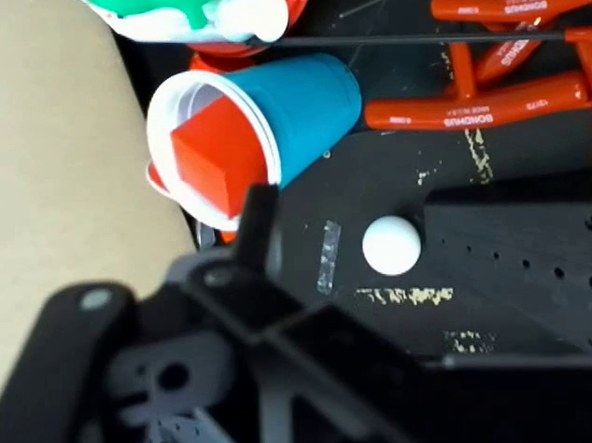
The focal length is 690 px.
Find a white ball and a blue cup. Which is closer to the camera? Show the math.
White ball: pixel (392, 237), depth ≈ 46.2 cm
Blue cup: pixel (305, 94), depth ≈ 41.8 cm
Comparison: 41.8 < 46.2
Answer: blue cup
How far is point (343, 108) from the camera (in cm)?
44.9
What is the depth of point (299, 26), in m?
0.481
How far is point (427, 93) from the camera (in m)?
0.441
